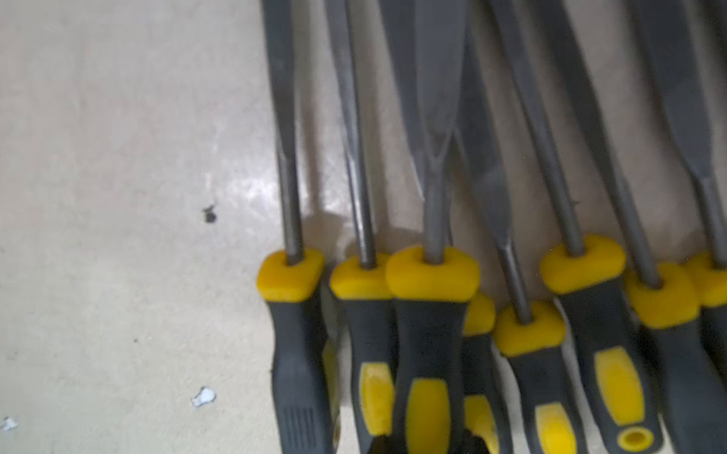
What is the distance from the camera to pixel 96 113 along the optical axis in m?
0.10

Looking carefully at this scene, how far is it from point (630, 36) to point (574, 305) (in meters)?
0.05

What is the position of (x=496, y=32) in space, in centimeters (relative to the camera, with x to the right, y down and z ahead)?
(2.4, -3.3, 6.8)

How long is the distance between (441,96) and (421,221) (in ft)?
0.09

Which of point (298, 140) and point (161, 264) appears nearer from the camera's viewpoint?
point (298, 140)

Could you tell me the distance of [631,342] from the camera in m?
0.08

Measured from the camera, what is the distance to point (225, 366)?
0.12 metres

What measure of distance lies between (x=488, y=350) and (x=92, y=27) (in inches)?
4.06

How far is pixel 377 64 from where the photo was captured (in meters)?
0.08

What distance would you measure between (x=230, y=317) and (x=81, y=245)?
40mm

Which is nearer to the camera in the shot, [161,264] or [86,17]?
[86,17]

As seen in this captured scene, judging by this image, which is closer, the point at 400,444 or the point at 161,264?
the point at 400,444

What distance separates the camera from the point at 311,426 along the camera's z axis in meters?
0.10

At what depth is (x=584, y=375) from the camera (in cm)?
8.5

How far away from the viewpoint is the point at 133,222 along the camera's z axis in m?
0.11

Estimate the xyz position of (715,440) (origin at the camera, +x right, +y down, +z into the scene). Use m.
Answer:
(0.084, 0.047, 0.079)

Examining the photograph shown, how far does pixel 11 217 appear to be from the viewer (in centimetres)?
11.4

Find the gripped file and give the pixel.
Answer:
(430, 377)
